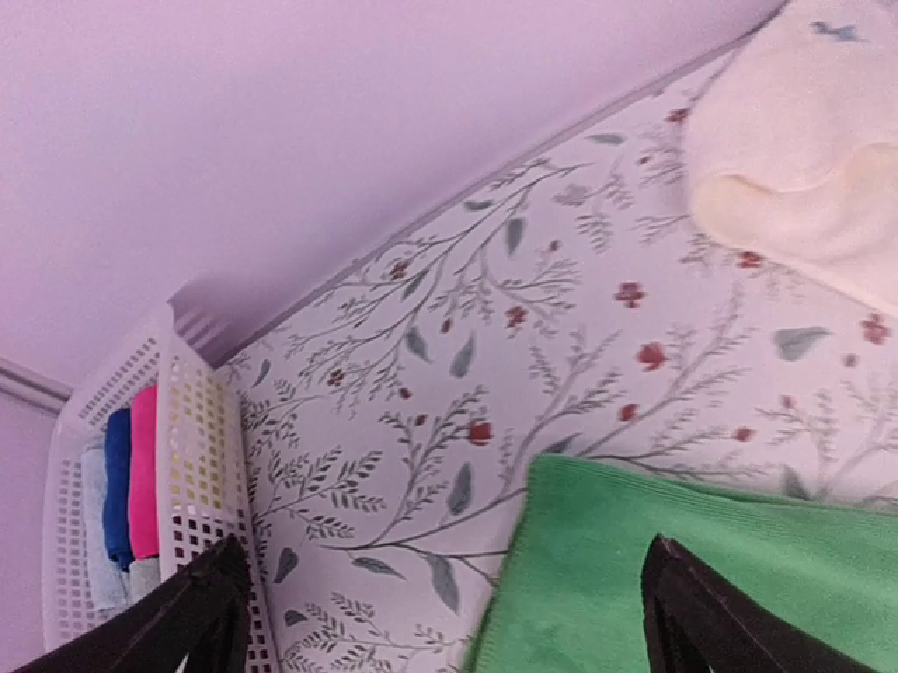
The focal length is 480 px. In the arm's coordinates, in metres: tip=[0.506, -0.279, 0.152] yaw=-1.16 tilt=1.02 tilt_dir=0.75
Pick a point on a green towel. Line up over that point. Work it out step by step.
Green towel: at (818, 564)
Where the gripper would land: (586, 561)
Gap right in the image ~ 0.106 m
Gap up in the image ~ -0.019 m
Image right, in the arm's axes = (cos(yaw), sin(yaw)) = (cos(-1.16), sin(-1.16)) = (0.399, -0.917)
Image up, in the arm's axes = (-sin(yaw), cos(yaw)) = (0.917, 0.399)
Move = gap right * image right + gap up * image up = 0.106 * (0.399, -0.917) + (-0.019) * (0.917, 0.399) = (0.025, -0.105) m
Target = tip + move = (0.506, -0.279) + (0.025, -0.105) = (0.531, -0.384) m
Distance to move = sqrt(0.025**2 + (-0.105)**2) = 0.108 m
Lined up before moving (within 0.02 m)? 0.108 >= 0.02, so no
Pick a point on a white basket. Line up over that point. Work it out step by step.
White basket: at (201, 473)
Where the gripper would land: (586, 561)
Gap right in the image ~ -0.239 m
Gap up in the image ~ 0.052 m
Image right, in the arm's axes = (cos(yaw), sin(yaw)) = (cos(-1.16), sin(-1.16)) = (0.399, -0.917)
Image up, in the arm's axes = (-sin(yaw), cos(yaw)) = (0.917, 0.399)
Move = gap right * image right + gap up * image up = -0.239 * (0.399, -0.917) + 0.052 * (0.917, 0.399) = (-0.048, 0.240) m
Target = tip + move = (0.506, -0.279) + (-0.048, 0.240) = (0.458, -0.039) m
Distance to move = sqrt((-0.048)**2 + 0.240**2) = 0.245 m
Lined up before moving (within 0.02 m)? 0.245 >= 0.02, so no
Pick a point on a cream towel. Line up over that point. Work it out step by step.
Cream towel: at (790, 147)
Where the gripper would land: (586, 561)
Gap right in the image ~ 0.166 m
Gap up in the image ~ 0.206 m
Image right, in the arm's axes = (cos(yaw), sin(yaw)) = (cos(-1.16), sin(-1.16)) = (0.399, -0.917)
Image up, in the arm's axes = (-sin(yaw), cos(yaw)) = (0.917, 0.399)
Move = gap right * image right + gap up * image up = 0.166 * (0.399, -0.917) + 0.206 * (0.917, 0.399) = (0.255, -0.070) m
Target = tip + move = (0.506, -0.279) + (0.255, -0.070) = (0.761, -0.349) m
Distance to move = sqrt(0.255**2 + (-0.070)**2) = 0.264 m
Lined up before moving (within 0.02 m)? 0.264 >= 0.02, so no
